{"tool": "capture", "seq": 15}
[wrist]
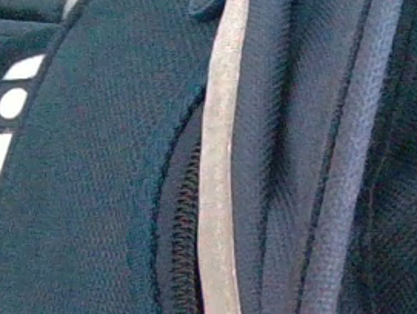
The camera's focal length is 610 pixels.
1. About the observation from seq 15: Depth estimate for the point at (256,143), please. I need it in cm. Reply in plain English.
9.9 cm from the camera.
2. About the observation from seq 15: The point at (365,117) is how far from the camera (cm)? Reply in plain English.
Roughly 8.0 cm from the viewpoint.
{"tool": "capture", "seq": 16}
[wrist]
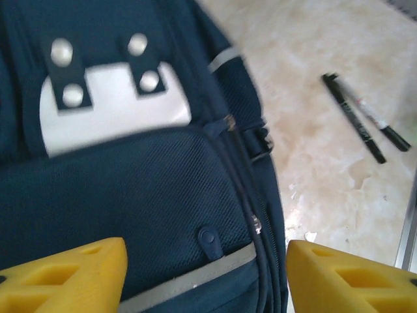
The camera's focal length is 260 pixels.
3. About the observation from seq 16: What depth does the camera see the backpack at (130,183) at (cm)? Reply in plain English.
Estimated at 17.8 cm.
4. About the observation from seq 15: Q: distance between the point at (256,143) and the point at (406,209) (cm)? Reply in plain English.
I'd say 2.6 cm.
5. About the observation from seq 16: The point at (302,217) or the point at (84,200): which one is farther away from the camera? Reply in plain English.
The point at (302,217), it's more distant.
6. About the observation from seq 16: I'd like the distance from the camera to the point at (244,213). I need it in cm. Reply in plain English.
Approximately 18.1 cm.
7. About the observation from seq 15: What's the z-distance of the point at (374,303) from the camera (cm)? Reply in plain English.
It's about 9.1 cm away.
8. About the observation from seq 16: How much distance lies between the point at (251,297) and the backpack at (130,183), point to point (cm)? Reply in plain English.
Straight line: 11.0 cm.
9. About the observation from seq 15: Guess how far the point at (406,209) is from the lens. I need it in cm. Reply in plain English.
9.0 cm or so.
